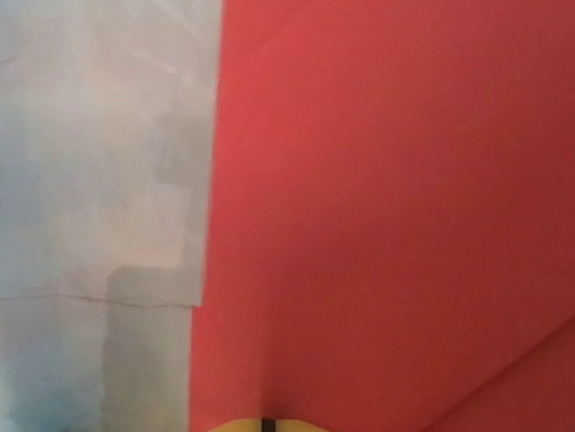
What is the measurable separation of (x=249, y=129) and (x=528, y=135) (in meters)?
0.038

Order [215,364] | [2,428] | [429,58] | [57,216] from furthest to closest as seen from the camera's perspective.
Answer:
1. [2,428]
2. [57,216]
3. [215,364]
4. [429,58]

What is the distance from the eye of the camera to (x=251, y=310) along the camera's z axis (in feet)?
0.294

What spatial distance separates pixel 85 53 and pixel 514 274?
0.082 m

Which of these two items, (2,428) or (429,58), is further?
(2,428)

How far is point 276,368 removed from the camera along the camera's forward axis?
0.089 m

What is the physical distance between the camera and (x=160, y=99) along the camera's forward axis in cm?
9.3

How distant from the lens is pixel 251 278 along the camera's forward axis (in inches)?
3.46

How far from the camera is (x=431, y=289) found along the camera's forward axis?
0.234 ft

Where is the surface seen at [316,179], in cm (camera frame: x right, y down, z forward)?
(0.4, -0.5, 7.7)

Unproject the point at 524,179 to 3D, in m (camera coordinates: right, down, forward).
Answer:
(0.026, -0.004, 0.062)

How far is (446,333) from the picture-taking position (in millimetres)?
71

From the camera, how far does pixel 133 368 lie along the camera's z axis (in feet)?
0.383

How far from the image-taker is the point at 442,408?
0.074m

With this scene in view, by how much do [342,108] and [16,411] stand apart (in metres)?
0.144

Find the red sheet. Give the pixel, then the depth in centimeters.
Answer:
(451, 180), 6.7 centimeters

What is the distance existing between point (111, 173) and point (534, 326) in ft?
0.253

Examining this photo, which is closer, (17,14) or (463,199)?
(463,199)
